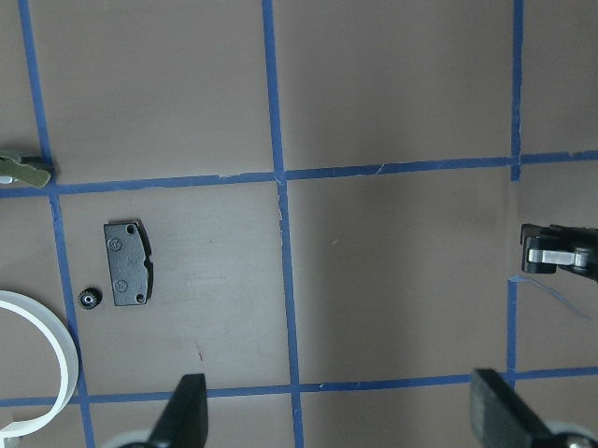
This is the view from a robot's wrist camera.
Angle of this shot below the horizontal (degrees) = 81 degrees
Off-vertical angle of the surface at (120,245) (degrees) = 89 degrees
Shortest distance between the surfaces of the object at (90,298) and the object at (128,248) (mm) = 17 mm
